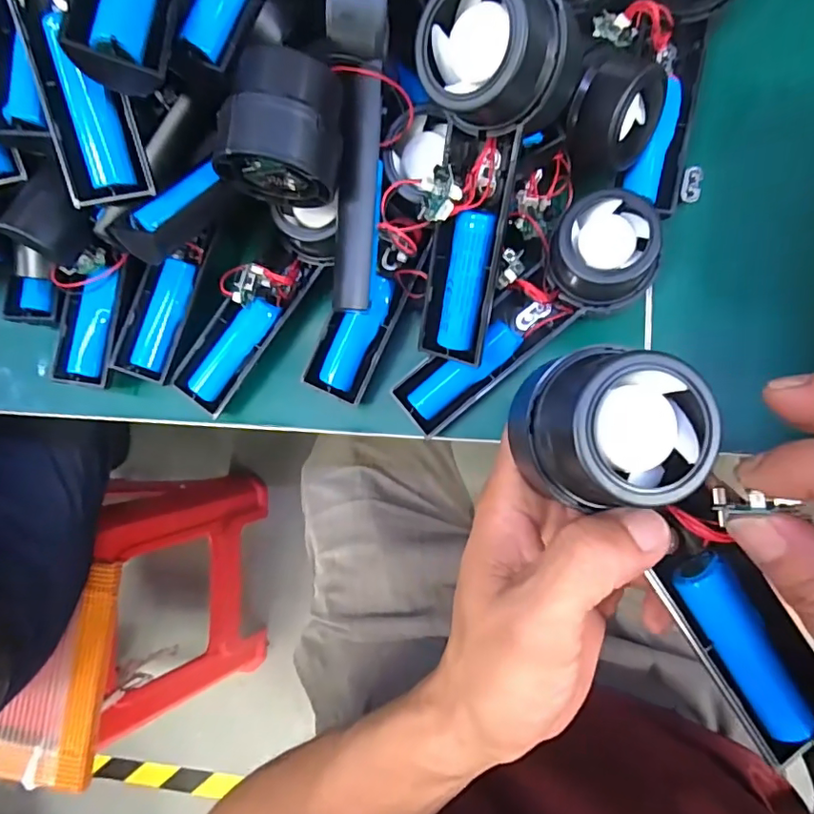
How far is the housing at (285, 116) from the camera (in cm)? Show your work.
Endpoints: (277, 45), (277, 202)
Physical size ≈ 7.0 cm
Size in the image = 202 − 45 = 157 px
Focal length ≈ 530 px
Distance = focal length × physical size / size in the image = 530 × 7.0 / 157 = 23.6 cm
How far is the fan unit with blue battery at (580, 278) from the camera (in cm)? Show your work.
Endpoints: (424, 433), (652, 205)
Physical size ≈ 17.2 cm
Size in the image = √((652 − 424)² + (433 − 205)²) = 322 px
Distance = focal length × physical size / size in the image = 530 × 17.2 / 322 = 28.3 cm
